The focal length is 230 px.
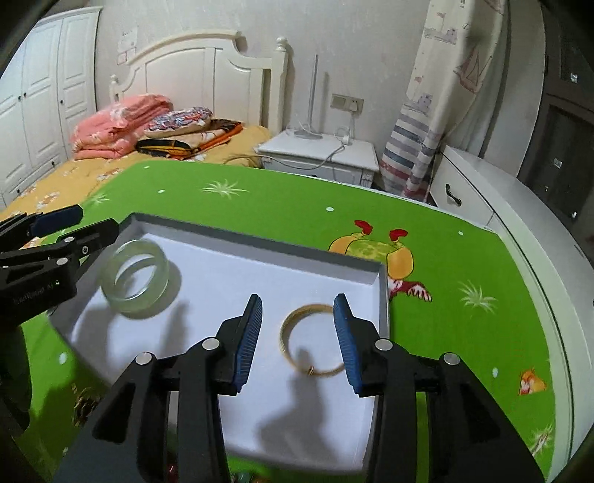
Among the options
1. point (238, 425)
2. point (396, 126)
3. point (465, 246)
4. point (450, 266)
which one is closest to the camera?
point (238, 425)

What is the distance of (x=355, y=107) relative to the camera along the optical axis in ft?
3.46

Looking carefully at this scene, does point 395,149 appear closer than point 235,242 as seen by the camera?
No

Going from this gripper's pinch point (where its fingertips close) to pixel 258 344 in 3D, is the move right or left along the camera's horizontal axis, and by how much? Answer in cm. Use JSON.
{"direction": "left", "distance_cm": 3.2}

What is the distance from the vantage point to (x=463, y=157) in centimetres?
50.2

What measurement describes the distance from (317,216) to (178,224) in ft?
0.56

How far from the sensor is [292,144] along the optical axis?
991 mm

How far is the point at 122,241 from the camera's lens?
21.3 cm

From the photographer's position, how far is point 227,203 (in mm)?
306

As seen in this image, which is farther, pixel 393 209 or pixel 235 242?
pixel 393 209

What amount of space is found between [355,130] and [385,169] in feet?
1.26

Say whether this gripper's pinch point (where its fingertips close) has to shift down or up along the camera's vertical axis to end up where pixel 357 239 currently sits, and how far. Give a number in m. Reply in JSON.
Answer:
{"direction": "up", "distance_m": 0.043}

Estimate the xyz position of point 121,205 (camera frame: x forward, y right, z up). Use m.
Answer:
(0.289, -0.288, 0.066)

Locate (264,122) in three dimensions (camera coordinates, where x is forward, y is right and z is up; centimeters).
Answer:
(119.7, -20.0, 72.4)

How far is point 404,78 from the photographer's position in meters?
0.86

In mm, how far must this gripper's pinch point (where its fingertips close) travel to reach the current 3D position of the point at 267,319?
61

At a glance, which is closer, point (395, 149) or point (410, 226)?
point (410, 226)

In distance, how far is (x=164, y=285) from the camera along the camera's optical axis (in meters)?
0.18

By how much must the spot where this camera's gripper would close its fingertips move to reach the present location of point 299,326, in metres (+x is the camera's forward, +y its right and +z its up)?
(0.047, -0.001, -0.028)

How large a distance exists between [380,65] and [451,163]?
73.0 centimetres

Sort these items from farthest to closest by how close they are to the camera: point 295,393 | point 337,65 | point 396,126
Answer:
point 337,65 → point 396,126 → point 295,393

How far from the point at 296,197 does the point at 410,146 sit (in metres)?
0.74

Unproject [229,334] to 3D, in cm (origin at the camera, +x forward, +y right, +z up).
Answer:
(8.4, -2.7, -3.5)

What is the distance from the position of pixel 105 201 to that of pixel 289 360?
1.312 ft

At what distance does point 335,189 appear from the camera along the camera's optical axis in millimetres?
356

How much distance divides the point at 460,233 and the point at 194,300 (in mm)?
382

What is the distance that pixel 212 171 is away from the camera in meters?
0.38
